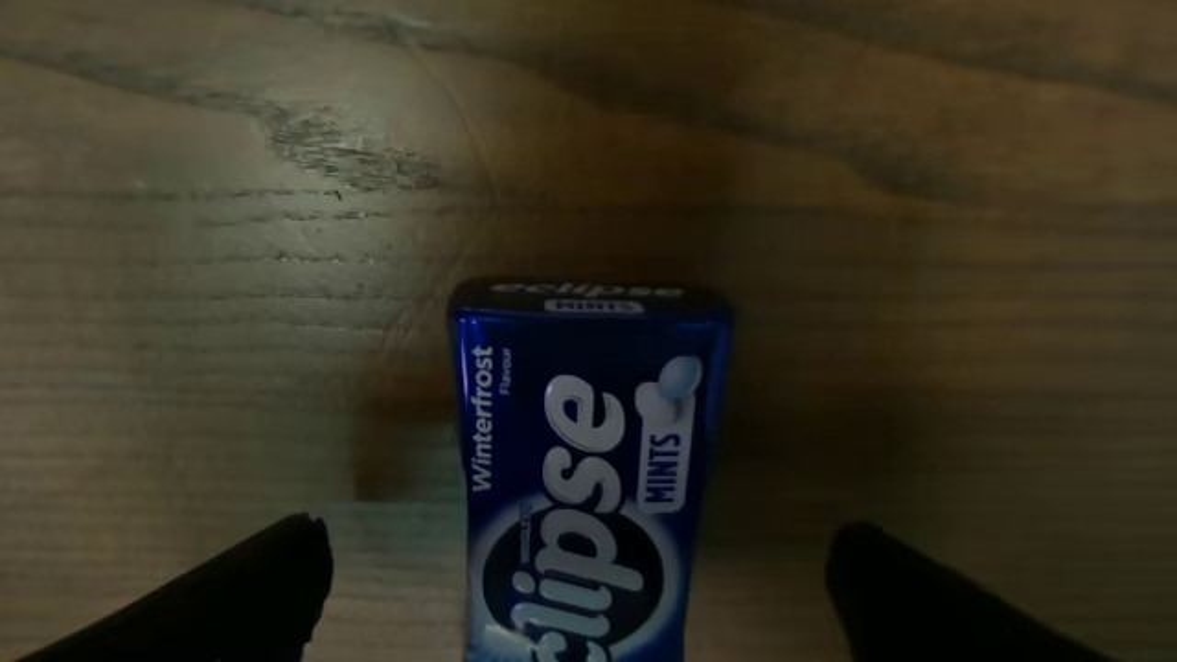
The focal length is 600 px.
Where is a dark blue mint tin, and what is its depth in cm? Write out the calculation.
Location: (591, 359)
Opposite edges: (466, 470), (707, 470)
Apparent size = 707 − 466 = 241 px
Actual size ≈ 3.5 cm
Depth = focal length × actual size / apparent size = 600 × 3.5 / 241 = 8.7 cm
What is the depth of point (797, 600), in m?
0.122
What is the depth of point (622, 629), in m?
0.094
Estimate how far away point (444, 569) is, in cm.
11.7
